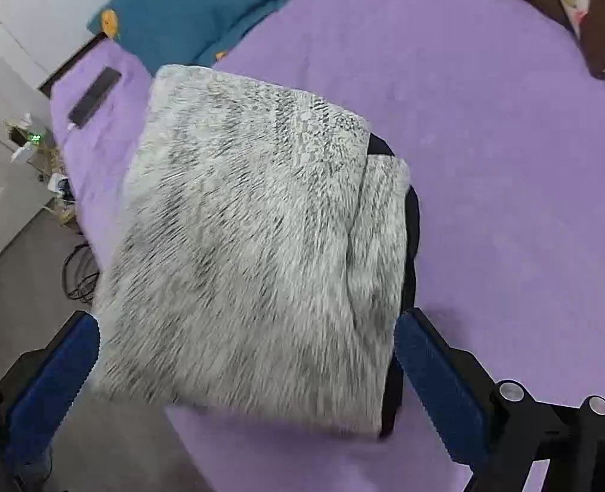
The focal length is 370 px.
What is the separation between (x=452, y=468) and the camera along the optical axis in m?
0.357

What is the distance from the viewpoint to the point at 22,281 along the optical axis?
133.8 cm

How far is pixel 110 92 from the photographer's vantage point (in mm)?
745

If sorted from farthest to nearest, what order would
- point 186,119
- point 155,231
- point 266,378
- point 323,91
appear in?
point 323,91 → point 186,119 → point 155,231 → point 266,378

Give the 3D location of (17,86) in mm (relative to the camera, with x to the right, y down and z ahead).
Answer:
(-993, -554, 930)

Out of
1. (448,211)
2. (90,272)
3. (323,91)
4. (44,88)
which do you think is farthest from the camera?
(90,272)

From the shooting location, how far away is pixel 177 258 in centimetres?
30.4

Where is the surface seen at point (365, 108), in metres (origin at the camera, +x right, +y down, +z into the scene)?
(0.102, -0.209, 0.543)

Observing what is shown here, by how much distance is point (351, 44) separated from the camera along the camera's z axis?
59.1 cm

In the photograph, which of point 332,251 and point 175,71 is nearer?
point 332,251

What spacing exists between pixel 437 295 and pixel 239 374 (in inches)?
10.71

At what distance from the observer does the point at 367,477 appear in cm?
38.1

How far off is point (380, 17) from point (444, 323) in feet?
1.791

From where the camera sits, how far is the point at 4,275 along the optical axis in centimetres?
138.8

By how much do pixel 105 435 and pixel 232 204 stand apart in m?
1.167

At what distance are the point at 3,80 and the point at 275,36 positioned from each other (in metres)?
1.014

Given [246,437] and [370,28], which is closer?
[246,437]

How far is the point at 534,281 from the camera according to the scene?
397mm

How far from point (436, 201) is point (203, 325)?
0.337 m

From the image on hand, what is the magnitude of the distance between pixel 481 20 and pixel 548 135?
25.9 centimetres

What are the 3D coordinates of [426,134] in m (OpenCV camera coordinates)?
(0.183, -0.157, 0.500)

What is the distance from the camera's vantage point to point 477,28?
52.5 centimetres

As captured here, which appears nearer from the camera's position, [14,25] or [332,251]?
[332,251]
